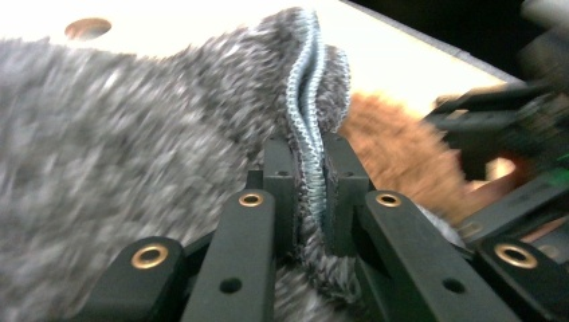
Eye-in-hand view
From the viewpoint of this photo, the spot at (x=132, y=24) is 32.6 cm away.
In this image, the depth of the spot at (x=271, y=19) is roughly 10.5 cm.
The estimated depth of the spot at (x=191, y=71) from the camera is 12.6 cm.
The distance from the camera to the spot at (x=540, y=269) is 5.5 cm.
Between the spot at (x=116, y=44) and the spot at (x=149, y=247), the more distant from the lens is the spot at (x=116, y=44).
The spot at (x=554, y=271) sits 5.4 cm from the camera.
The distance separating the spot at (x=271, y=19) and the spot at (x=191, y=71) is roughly 4.3 cm.
